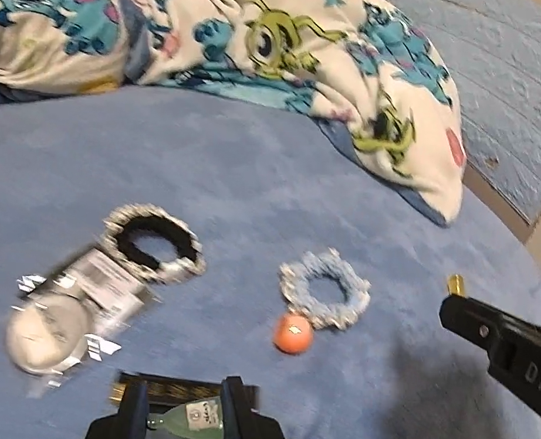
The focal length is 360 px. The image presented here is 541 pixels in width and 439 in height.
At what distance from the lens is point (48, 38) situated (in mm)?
439

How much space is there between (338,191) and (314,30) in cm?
36.7

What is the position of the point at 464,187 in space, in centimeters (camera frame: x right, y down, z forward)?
(31.5, -6.5, 52.4)

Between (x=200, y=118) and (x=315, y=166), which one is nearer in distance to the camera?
(x=315, y=166)

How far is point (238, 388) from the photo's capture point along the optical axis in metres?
0.10

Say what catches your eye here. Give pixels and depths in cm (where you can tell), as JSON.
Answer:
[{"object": "small pale green vial", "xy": [195, 421]}, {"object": "crumpled cartoon-print blanket", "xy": [136, 20], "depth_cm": 51.3}, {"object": "orange ball", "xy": [293, 334], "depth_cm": 20.8}, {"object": "black scrunchie", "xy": [156, 249], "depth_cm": 25.6}, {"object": "bagged silver disc", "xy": [54, 336], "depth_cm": 17.1}, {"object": "light blue scrunchie", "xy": [327, 293], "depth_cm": 25.8}]

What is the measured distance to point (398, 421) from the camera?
19.1 centimetres

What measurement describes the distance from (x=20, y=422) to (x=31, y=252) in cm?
13.8

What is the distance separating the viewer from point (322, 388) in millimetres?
199

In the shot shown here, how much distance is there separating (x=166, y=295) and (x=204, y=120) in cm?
31.1

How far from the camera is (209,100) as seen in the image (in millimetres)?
549

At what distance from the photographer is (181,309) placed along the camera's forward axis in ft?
0.73

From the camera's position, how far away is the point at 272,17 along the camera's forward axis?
0.60 m

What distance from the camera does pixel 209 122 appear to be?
0.47 m

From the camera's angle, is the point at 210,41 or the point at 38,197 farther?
the point at 210,41

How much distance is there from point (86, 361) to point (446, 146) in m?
0.47

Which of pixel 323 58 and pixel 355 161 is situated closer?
pixel 355 161

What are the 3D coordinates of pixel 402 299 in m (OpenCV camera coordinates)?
(0.110, 0.059, 0.277)
